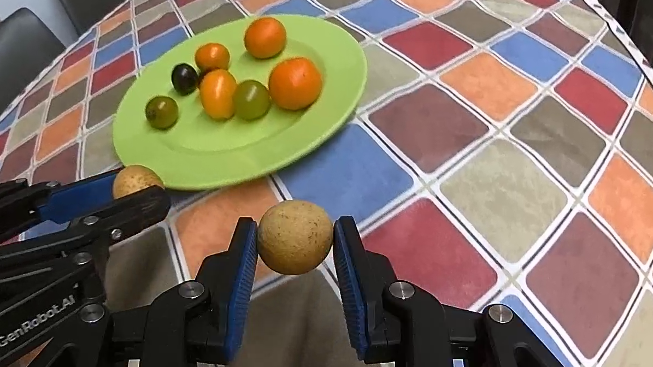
(1) How wide does the green fruit at 252,100 measure (cm)? Leave out the unit.
Solution: 2.6
(2) open gripper how much for the orange fruit at 294,81 (cm)? Leave out the unit.
Solution: 3.8
